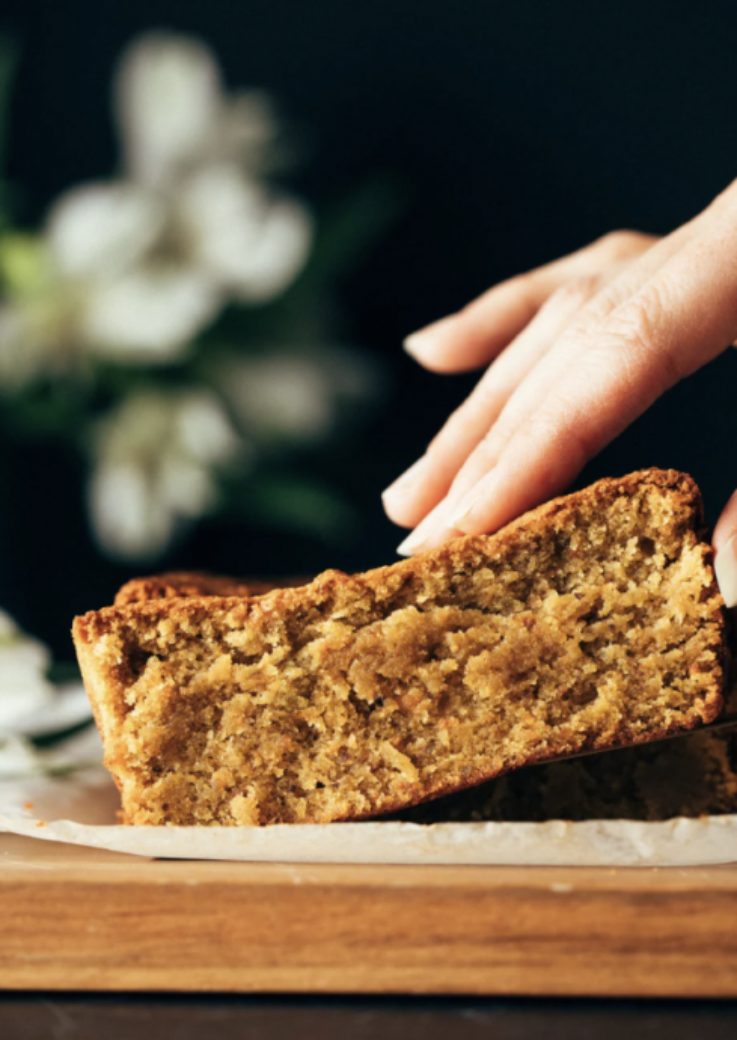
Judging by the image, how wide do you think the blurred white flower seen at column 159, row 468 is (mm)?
That'd be about 63 mm.
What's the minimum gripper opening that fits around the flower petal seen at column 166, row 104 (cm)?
Roughly 3.3 cm.
